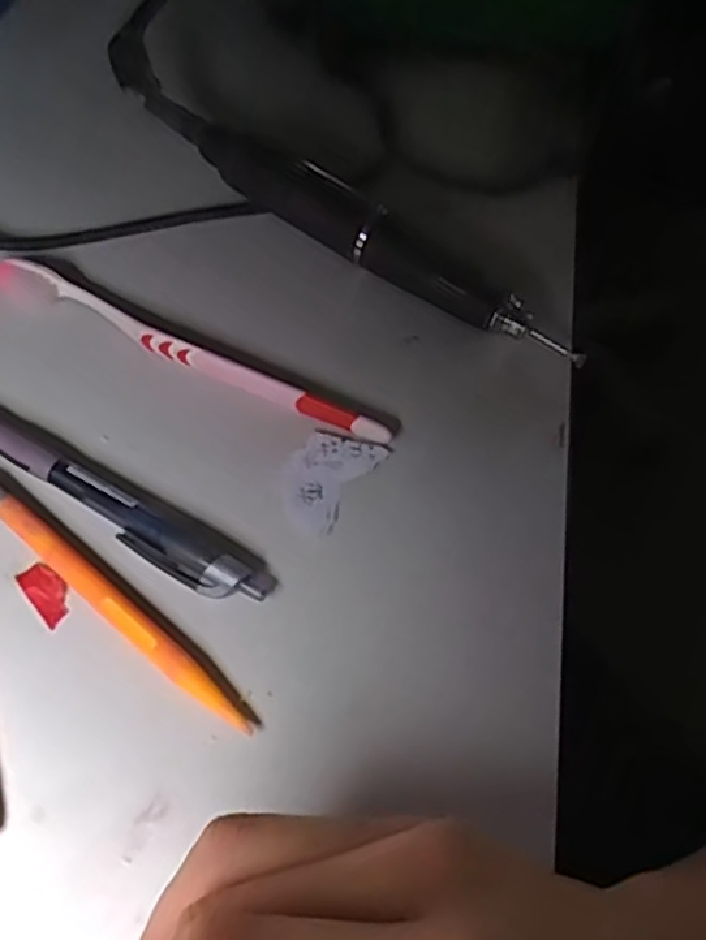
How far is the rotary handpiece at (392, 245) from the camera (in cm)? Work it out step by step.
Endpoints: (145, 101), (580, 362)
Physical size ≈ 21.2 cm
Size in pixels = √((580 - 145)² + (362 - 101)²) = 507 px
Focal length ≈ 810 px
Depth = focal length · physical size / size in pixels = 810 · 21.2 / 507 = 33.9 cm
